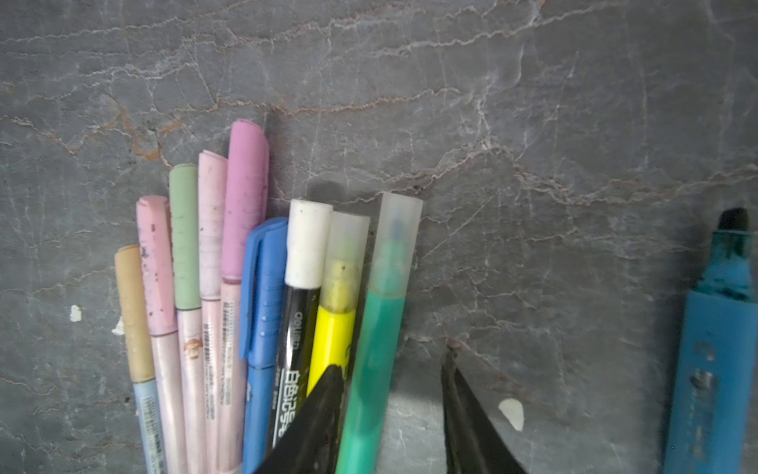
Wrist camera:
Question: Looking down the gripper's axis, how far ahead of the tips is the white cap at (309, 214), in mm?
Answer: 31 millimeters.

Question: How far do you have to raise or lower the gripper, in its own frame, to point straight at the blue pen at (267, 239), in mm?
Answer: 36 millimeters up.

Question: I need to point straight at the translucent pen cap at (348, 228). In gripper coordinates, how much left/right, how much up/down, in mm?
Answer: 14 millimeters to the left, 42 millimeters up.

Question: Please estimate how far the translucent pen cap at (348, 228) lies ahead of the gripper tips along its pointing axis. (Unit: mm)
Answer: 29 millimeters.

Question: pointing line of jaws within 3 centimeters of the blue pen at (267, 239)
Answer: No.

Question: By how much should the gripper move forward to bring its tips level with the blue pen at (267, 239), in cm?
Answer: 3.1 centimeters.

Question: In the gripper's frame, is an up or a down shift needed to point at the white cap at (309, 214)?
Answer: Up.

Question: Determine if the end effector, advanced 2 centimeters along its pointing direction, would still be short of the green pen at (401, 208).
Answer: Yes.

